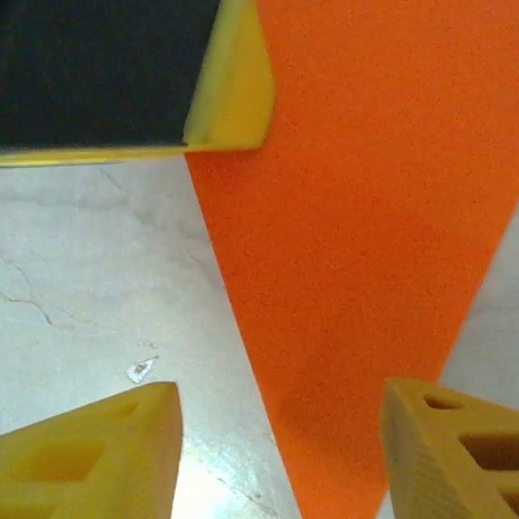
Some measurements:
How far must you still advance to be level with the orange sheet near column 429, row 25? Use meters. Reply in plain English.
Along the gripper's pointing direction, the orange sheet near column 429, row 25 lies ahead of the fingertips by 0.084 m.
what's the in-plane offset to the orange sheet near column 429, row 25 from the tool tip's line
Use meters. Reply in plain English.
Aligning the claw with the orange sheet near column 429, row 25 in the end effector's frame takes 0.042 m to the right and 0.058 m up.
